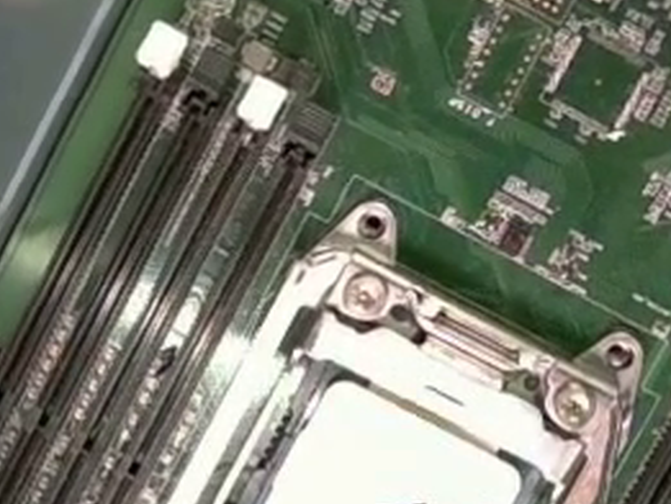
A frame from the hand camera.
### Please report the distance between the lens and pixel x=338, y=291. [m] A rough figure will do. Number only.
0.20

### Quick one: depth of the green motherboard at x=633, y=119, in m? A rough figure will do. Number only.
0.20

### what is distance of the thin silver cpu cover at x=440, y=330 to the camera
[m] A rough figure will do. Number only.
0.20

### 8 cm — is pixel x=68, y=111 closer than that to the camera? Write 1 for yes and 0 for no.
0

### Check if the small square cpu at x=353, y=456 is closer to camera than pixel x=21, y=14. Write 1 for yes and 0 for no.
0

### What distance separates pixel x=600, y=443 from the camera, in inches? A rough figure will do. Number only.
8

